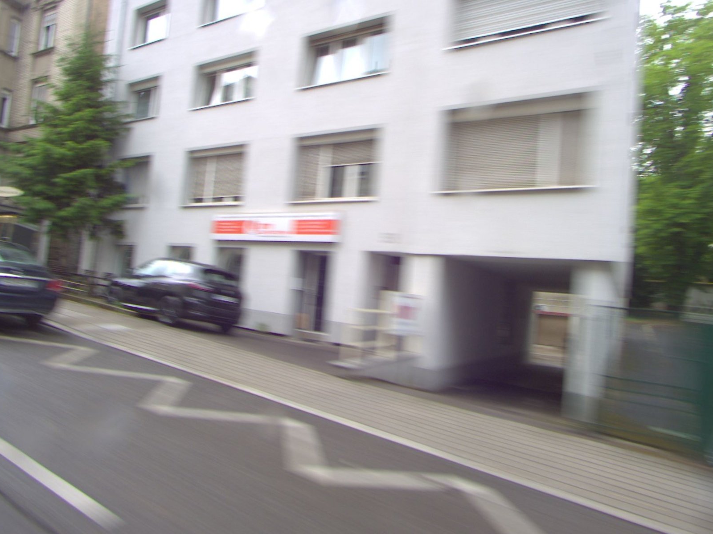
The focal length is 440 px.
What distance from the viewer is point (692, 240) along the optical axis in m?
31.9

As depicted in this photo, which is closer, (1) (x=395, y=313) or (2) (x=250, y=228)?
(1) (x=395, y=313)

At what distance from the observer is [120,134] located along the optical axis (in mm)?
16516

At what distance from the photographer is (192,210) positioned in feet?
48.1

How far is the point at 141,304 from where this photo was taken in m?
11.2

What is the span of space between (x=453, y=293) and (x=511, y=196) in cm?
283

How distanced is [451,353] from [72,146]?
13.8 meters

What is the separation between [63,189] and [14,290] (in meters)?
9.04

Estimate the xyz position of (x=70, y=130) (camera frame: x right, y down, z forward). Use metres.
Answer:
(-9.49, -4.37, 14.84)

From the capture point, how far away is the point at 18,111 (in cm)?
2112

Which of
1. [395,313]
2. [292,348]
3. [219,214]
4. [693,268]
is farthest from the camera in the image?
[693,268]

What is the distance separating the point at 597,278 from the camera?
328 inches

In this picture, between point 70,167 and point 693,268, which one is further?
point 693,268

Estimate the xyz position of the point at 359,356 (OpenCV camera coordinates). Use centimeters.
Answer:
(8, 192, 970)

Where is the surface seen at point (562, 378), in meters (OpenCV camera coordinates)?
(7.21, 3.74, 15.20)

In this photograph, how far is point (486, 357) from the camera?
536 inches

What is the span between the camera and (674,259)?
28.5 meters

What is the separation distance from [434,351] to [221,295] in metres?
5.06

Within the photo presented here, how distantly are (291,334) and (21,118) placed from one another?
1831 cm

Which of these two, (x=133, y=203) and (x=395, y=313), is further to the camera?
(x=133, y=203)

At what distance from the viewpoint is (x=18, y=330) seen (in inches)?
296

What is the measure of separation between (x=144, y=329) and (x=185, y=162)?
25.1 feet

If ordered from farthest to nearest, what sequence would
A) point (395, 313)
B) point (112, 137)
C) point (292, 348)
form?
point (112, 137) > point (292, 348) > point (395, 313)
